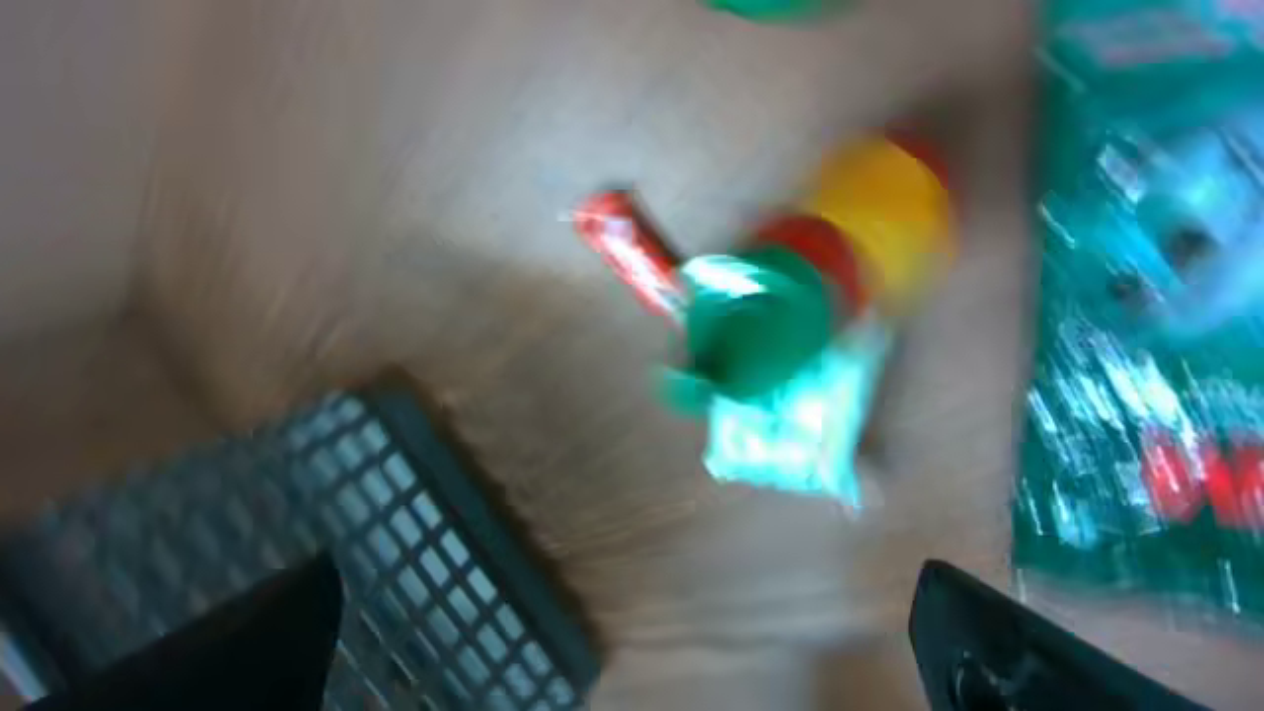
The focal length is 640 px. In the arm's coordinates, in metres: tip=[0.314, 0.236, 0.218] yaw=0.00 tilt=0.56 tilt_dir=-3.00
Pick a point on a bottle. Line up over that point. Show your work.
Bottle: at (761, 318)
Going straight down, the gripper lands at: (866, 281)
Gap right in the image ≈ -0.022 m
Gap up in the image ≈ -0.006 m
Image right, in the arm's axes = (cos(yaw), sin(yaw)) = (cos(0.00), sin(0.00)) = (1.000, 0.000)
Image up, in the arm's axes = (-sin(yaw), cos(yaw)) = (0.000, 1.000)
Move = gap right × image right + gap up × image up = -0.022 × (1.000, 0.000) + (-0.006) × (0.000, 1.000) = (-0.022, -0.006) m
New position = tip + move = (0.314, 0.236) + (-0.022, -0.006) = (0.292, 0.230) m
Distance to move = √((-0.022)² + (-0.006)²) = 0.023 m
Lined up before moving (within 0.02 m)? 0.023 ≥ 0.02, so no
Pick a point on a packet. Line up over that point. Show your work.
Packet: at (790, 423)
Going straight down, the gripper lands at: (866, 281)
Gap right in the image ≈ -0.030 m
Gap up in the image ≈ -0.096 m
Image right, in the arm's axes = (cos(yaw), sin(yaw)) = (cos(0.00), sin(0.00)) = (1.000, 0.000)
Image up, in the arm's axes = (-sin(yaw), cos(yaw)) = (0.000, 1.000)
Move = gap right × image right + gap up × image up = -0.030 × (1.000, 0.000) + (-0.096) × (0.000, 1.000) = (-0.030, -0.096) m
New position = tip + move = (0.314, 0.236) + (-0.030, -0.096) = (0.284, 0.140) m
Distance to move = √((-0.030)² + (-0.096)²) = 0.101 m
Lined up before moving (within 0.02 m)? 0.101 ≥ 0.02, so no
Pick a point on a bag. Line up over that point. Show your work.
Bag: at (1146, 356)
Going straight down, the gripper lands at: (866, 281)
Gap right in the image ≈ 0.088 m
Gap up in the image ≈ -0.034 m
Image right, in the arm's axes = (cos(yaw), sin(yaw)) = (cos(0.00), sin(0.00)) = (1.000, 0.000)
Image up, in the arm's axes = (-sin(yaw), cos(yaw)) = (0.000, 1.000)
Move = gap right × image right + gap up × image up = 0.088 × (1.000, 0.000) + (-0.034) × (0.000, 1.000) = (0.088, -0.034) m
New position = tip + move = (0.314, 0.236) + (0.088, -0.034) = (0.402, 0.202) m
Distance to move = √(0.088² + (-0.034)²) = 0.094 m
Lined up before moving (within 0.02 m)? 0.094 ≥ 0.02, so no
